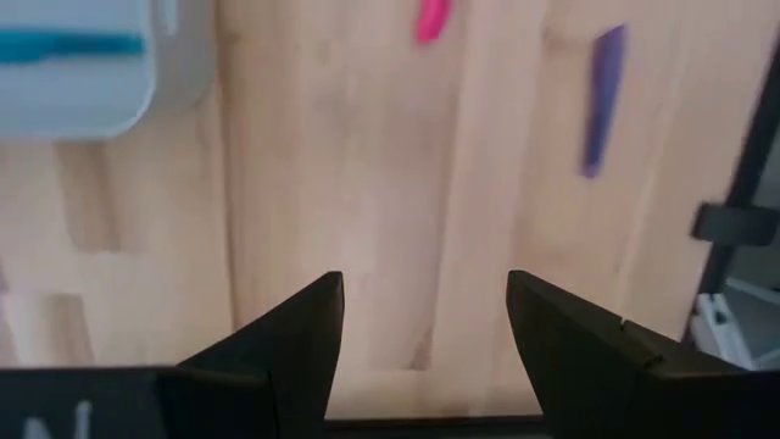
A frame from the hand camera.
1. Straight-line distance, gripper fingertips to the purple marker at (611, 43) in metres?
About 0.210 meters
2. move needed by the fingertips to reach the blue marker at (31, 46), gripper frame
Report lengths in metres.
Left: 0.198 meters / up: 0.072 meters / forward: 0.125 meters
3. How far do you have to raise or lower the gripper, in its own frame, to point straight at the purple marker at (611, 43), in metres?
Up: 0.076 meters
